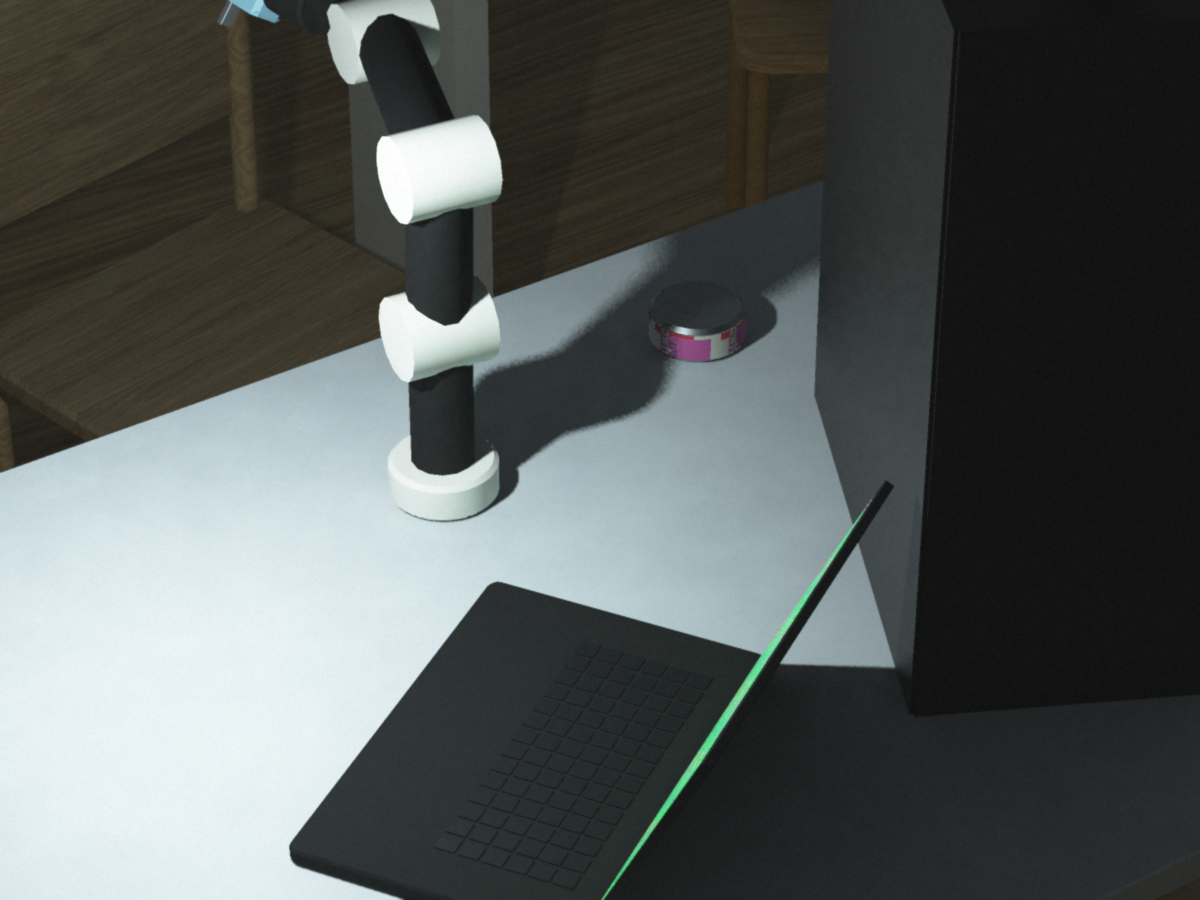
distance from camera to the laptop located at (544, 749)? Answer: around 2.78 metres
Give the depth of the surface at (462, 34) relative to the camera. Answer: around 4.25 metres
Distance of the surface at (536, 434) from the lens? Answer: around 3.13 metres
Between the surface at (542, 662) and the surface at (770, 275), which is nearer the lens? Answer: the surface at (542, 662)
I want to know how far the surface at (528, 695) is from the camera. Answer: around 2.83 metres
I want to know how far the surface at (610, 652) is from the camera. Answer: around 2.87 metres
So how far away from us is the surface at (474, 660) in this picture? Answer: around 2.87 metres
